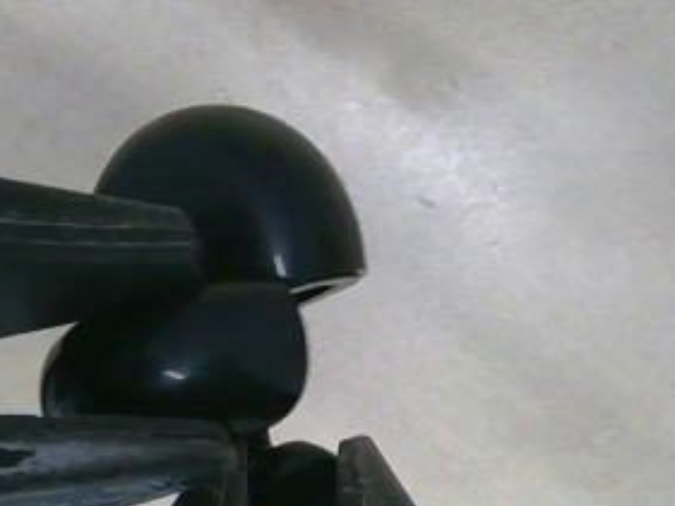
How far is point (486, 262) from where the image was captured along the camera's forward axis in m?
0.218

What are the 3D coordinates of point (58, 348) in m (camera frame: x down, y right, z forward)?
(0.012, -0.034, 0.114)

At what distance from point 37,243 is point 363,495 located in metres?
0.047

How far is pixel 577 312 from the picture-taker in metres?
0.220

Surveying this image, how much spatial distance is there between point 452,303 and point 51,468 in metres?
0.146

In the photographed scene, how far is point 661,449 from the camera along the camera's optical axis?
23.5 cm

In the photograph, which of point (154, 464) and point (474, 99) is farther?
point (474, 99)

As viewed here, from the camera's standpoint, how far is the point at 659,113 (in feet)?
0.636

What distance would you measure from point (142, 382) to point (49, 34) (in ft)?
0.424

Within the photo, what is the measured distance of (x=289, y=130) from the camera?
0.432 ft

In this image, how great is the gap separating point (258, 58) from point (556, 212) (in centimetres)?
7.2

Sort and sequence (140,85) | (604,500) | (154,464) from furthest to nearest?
(604,500), (140,85), (154,464)

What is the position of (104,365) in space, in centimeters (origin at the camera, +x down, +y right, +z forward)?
(1.3, -2.7, 10.7)

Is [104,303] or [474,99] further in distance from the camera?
[474,99]

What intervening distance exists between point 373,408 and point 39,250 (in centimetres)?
15.9

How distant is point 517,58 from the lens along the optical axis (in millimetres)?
194

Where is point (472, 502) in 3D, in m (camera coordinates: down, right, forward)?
(0.069, 0.037, 0.257)

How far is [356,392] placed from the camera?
24.5 centimetres

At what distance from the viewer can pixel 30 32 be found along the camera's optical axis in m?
0.212

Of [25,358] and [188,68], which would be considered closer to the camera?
[188,68]

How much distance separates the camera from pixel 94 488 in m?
0.097

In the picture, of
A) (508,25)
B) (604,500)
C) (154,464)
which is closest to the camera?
(154,464)
